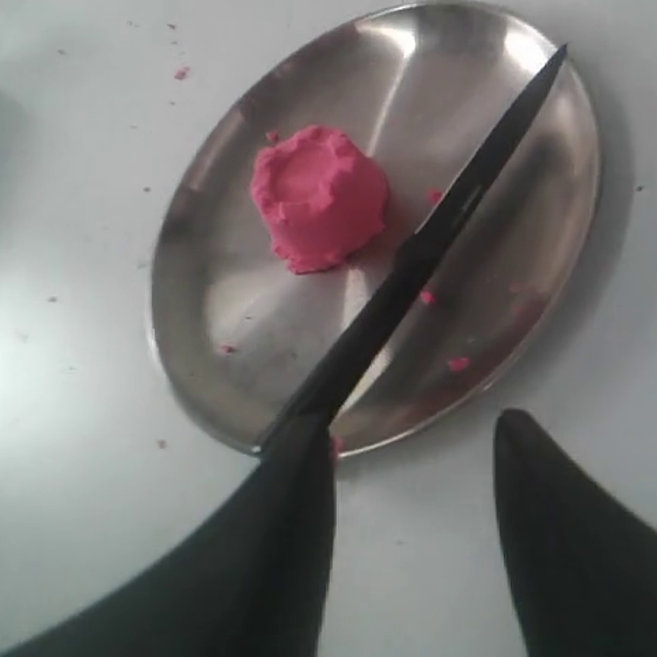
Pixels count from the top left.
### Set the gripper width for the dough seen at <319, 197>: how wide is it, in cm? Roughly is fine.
The dough seen at <319, 197>: about 7 cm.

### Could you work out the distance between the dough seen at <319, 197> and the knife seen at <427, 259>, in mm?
My estimate is 63 mm.

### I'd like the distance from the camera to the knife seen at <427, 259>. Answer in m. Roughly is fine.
The knife seen at <427, 259> sits about 0.31 m away.

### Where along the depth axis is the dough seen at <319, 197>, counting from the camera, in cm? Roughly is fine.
Roughly 33 cm.

